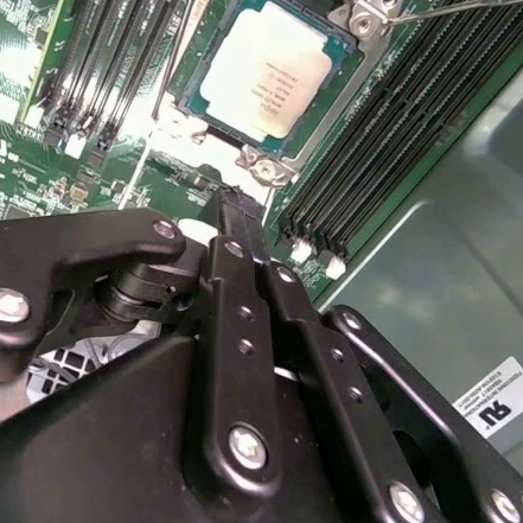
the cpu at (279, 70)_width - 4.4 cm
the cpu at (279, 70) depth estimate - 18.7 cm
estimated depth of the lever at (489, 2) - 17.3 cm
